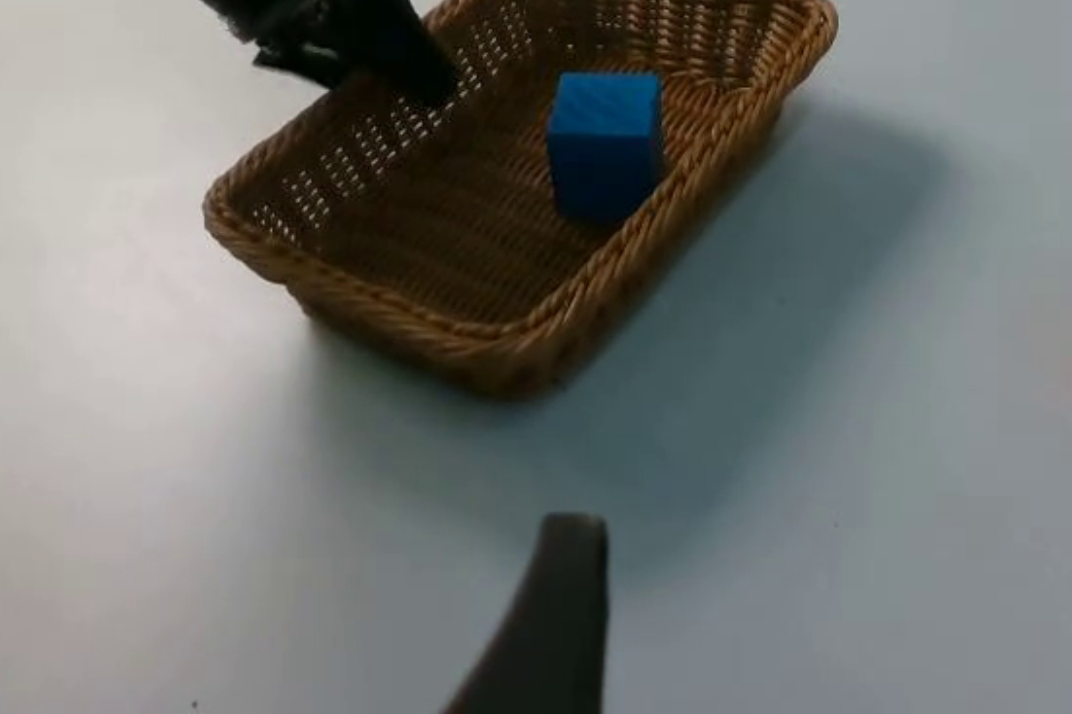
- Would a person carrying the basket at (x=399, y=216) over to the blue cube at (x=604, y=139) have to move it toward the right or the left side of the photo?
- right
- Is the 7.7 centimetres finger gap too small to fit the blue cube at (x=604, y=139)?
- nope
